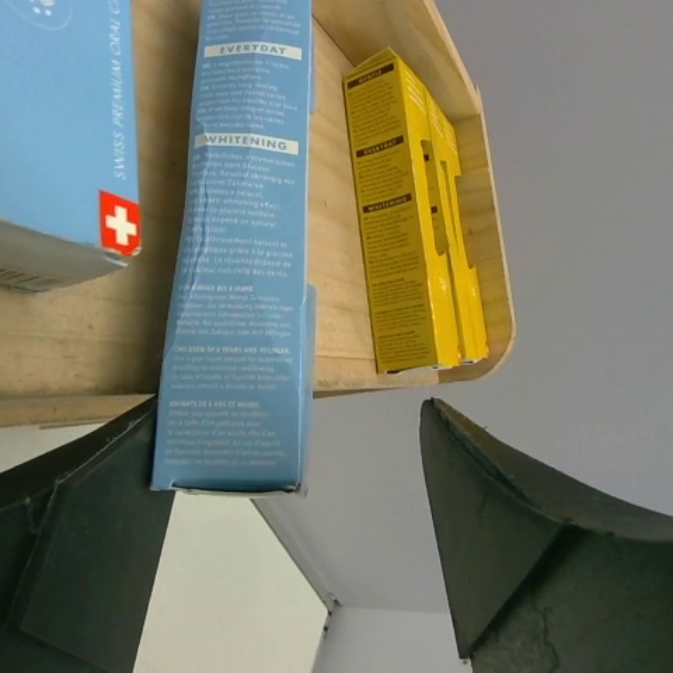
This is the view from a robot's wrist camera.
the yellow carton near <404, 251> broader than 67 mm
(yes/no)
no
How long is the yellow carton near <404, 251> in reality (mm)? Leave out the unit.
160
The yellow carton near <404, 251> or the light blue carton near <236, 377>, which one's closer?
light blue carton
